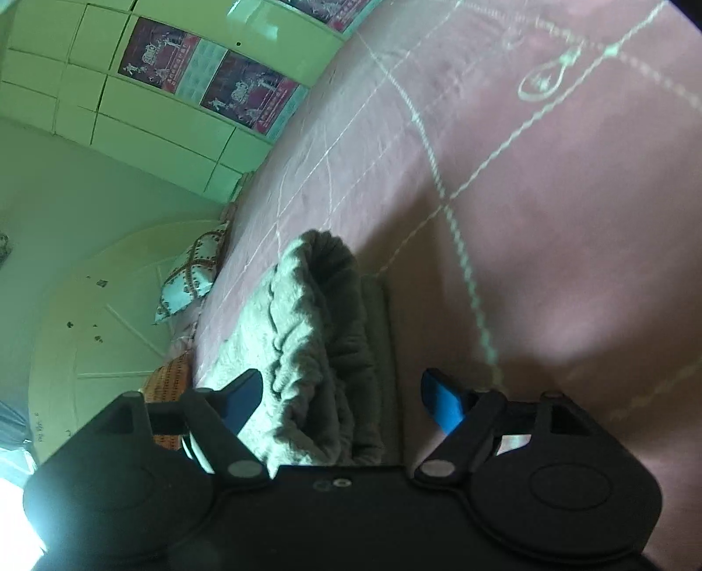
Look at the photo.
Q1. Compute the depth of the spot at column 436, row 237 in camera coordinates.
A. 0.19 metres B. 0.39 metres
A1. A

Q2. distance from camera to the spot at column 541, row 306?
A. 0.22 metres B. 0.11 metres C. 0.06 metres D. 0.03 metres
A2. B

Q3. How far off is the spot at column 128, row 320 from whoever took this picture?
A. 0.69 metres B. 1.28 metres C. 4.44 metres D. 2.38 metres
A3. B

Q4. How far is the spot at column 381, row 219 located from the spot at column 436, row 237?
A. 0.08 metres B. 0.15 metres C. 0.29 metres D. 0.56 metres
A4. A

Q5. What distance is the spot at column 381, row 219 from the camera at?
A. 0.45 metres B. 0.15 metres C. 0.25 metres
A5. C

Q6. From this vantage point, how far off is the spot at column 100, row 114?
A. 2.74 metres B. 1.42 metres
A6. B

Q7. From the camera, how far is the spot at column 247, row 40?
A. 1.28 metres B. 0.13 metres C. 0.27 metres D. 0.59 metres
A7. A

